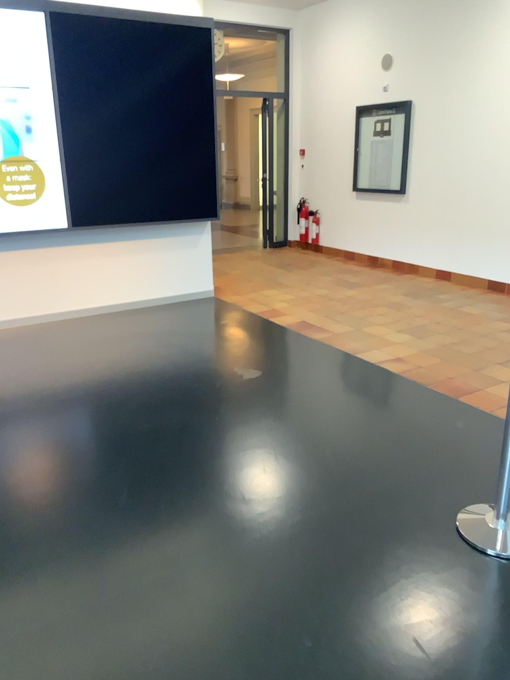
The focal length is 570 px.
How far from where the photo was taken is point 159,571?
217cm

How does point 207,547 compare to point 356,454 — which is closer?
point 207,547

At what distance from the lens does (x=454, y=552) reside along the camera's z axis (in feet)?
7.38

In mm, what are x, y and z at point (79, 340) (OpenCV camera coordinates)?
(-1458, 63, 4766)

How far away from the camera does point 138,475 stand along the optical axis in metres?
2.81

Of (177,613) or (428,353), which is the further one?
(428,353)

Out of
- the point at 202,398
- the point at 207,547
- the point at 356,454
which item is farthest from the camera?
the point at 202,398

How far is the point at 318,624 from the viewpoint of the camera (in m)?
1.92

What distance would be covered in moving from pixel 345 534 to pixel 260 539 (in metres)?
0.35

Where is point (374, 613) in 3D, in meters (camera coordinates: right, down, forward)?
(0.41, 0.96, 1.95)

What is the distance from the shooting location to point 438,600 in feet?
6.59

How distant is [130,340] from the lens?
15.6 feet

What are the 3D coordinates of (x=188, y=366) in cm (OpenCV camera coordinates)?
(-48, 25, 419)

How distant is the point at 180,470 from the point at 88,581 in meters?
0.81

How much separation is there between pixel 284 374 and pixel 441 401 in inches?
42.2

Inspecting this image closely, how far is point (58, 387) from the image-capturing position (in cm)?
388

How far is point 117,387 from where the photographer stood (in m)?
3.85

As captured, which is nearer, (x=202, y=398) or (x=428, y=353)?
(x=202, y=398)

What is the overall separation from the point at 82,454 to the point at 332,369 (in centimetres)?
190

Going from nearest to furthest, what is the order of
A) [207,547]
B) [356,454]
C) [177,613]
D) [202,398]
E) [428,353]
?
[177,613] → [207,547] → [356,454] → [202,398] → [428,353]

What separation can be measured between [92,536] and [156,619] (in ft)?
1.82

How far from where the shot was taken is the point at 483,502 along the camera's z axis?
260 cm

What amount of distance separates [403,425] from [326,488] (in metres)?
0.84
